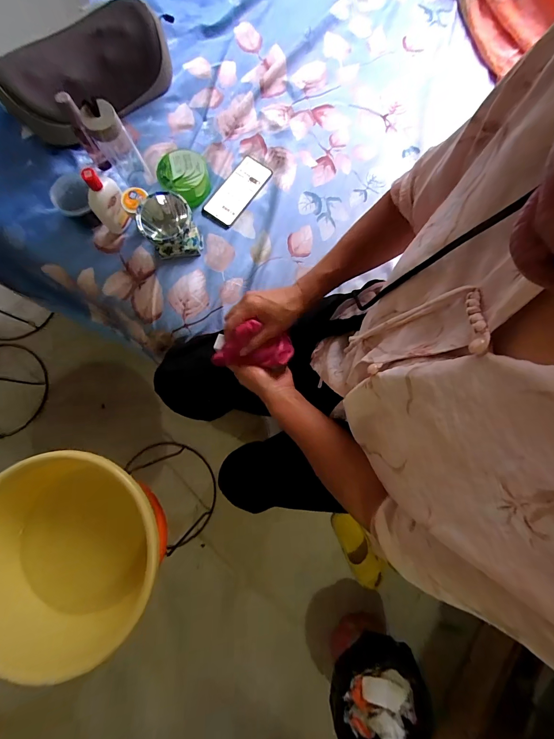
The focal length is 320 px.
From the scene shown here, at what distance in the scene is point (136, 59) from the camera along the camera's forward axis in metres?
0.63

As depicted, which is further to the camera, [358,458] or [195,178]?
[195,178]

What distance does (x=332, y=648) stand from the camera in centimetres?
97.8

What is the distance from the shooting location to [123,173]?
2.219 ft

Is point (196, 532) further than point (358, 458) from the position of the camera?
Yes

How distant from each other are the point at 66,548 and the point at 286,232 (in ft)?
2.70

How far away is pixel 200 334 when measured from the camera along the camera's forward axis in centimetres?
66.4

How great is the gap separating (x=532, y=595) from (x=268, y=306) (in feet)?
1.30

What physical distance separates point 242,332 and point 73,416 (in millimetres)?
939

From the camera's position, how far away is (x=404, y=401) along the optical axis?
0.861ft

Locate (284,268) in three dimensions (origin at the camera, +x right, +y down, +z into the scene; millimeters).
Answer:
(16, -212, 659)

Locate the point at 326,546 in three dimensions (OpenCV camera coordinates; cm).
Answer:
(17.0, 59.7, 111.5)

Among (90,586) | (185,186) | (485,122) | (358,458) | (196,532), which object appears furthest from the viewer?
(196,532)

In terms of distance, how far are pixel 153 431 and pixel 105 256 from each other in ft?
2.26

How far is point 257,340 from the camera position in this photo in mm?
482

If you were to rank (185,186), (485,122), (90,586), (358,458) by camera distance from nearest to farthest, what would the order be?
1. (485,122)
2. (358,458)
3. (185,186)
4. (90,586)

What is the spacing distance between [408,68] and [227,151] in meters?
0.49

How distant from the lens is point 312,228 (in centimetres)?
66.4

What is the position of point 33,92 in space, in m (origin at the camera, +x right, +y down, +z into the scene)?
(-0.456, -0.523, 0.589)

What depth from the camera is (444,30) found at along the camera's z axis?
28.19 inches

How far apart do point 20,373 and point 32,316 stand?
21.7 cm

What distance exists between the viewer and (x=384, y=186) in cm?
67.2

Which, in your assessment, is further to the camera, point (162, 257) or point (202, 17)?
point (202, 17)
